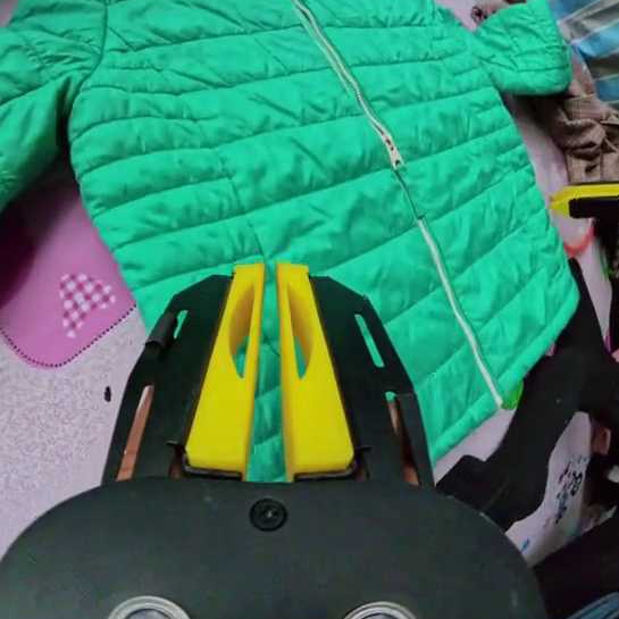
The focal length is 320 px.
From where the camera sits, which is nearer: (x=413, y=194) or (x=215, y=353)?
(x=215, y=353)

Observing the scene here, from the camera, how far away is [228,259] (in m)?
0.184

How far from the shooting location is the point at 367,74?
0.254 metres

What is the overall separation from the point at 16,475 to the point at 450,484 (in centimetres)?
38.4

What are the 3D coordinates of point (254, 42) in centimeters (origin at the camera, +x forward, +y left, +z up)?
(20.6, 3.9, 22.4)

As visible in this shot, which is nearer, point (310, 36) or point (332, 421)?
point (332, 421)

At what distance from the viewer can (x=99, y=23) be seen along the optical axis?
14.5cm

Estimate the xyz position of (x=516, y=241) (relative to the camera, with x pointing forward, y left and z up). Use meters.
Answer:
(0.323, -0.241, 0.071)

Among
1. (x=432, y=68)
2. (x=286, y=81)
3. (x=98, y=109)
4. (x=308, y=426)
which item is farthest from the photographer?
(x=432, y=68)

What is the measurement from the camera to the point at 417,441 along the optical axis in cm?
7.3

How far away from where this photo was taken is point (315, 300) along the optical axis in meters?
0.106

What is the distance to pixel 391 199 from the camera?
248 mm

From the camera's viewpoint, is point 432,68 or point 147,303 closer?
point 147,303

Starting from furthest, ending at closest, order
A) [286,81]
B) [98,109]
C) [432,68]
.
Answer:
[432,68] > [286,81] > [98,109]

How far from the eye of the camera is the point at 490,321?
0.306 m

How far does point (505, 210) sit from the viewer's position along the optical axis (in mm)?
317

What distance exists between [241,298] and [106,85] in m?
0.194

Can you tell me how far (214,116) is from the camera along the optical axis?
18.9cm

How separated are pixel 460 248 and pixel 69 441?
368mm

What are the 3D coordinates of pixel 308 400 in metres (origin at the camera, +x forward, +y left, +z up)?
(0.078, 0.000, -0.022)

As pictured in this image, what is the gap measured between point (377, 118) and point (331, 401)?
270 millimetres

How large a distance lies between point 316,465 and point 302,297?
5.6 cm

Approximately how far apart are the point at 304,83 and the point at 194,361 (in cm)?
24.7
